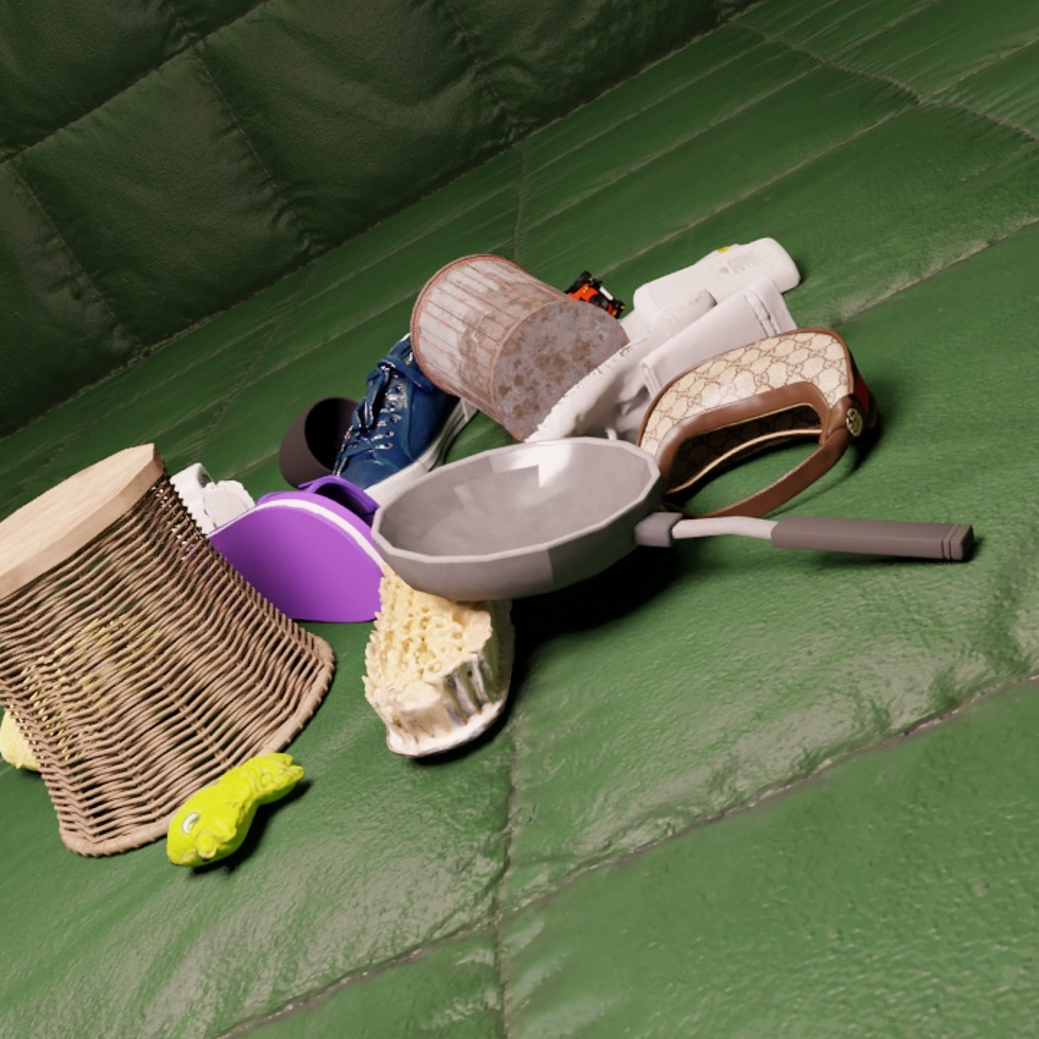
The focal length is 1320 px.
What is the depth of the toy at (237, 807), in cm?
79.9
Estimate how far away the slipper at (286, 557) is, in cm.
105.6
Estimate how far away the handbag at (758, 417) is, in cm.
84.2
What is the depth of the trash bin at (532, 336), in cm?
112.2
